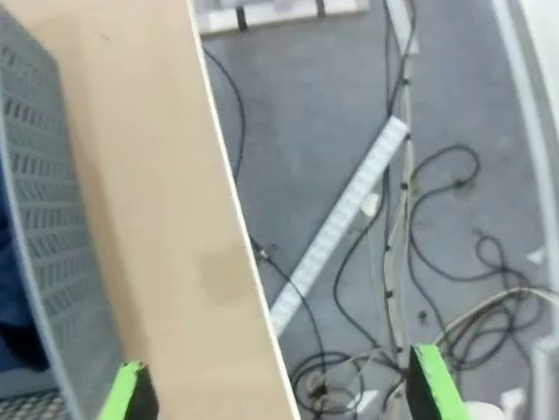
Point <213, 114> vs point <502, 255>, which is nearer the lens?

Point <213, 114>.

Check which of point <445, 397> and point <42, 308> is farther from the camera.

Point <42, 308>.

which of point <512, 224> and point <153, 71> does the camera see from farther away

Point <512, 224>.

